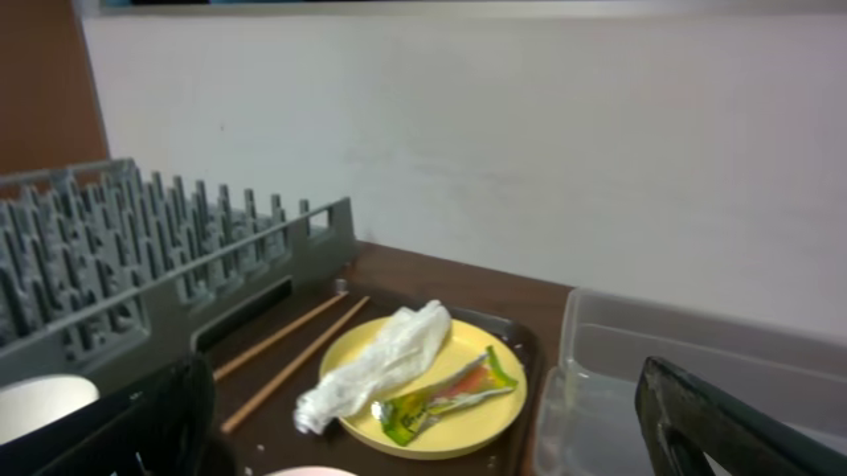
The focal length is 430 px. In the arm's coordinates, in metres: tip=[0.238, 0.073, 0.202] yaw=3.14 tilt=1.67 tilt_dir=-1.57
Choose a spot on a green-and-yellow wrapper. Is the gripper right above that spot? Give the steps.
Green-and-yellow wrapper: pixel (406, 414)
Spot straight below the gripper: below the image
Gap right in the image: about -0.007 m
Gap up in the image: about 0.203 m
Image right, in the arm's axes = (cos(yaw), sin(yaw)) = (cos(3.14), sin(3.14)) = (-1.000, 0.002)
Image up, in the arm's axes = (-sin(yaw), cos(yaw)) = (-0.002, -1.000)
Move = gap right * image right + gap up * image up = -0.007 * (-1.000, 0.002) + 0.203 * (-0.002, -1.000) = (0.007, -0.203) m
Goal = tip + move = (0.238, 0.073) + (0.007, -0.203) = (0.245, -0.130) m
Distance to move = sqrt(0.007^2 + (-0.203)^2) = 0.203 m
Lined up (within 0.02 m)? 0.203 >= 0.02, so no
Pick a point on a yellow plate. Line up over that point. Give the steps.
Yellow plate: pixel (469, 427)
Spot straight below the gripper: below the image
Gap right in the image: about 0.045 m
Gap up in the image: about 0.204 m
Image right, in the arm's axes = (cos(yaw), sin(yaw)) = (cos(3.14), sin(3.14)) = (-1.000, 0.002)
Image up, in the arm's axes = (-sin(yaw), cos(yaw)) = (-0.002, -1.000)
Move = gap right * image right + gap up * image up = 0.045 * (-1.000, 0.002) + 0.204 * (-0.002, -1.000) = (-0.045, -0.204) m
Goal = tip + move = (0.238, 0.073) + (-0.045, -0.204) = (0.193, -0.131) m
Distance to move = sqrt((-0.045)^2 + (-0.204)^2) = 0.209 m
Lined up before moving (within 0.02 m)? 0.209 >= 0.02, so no
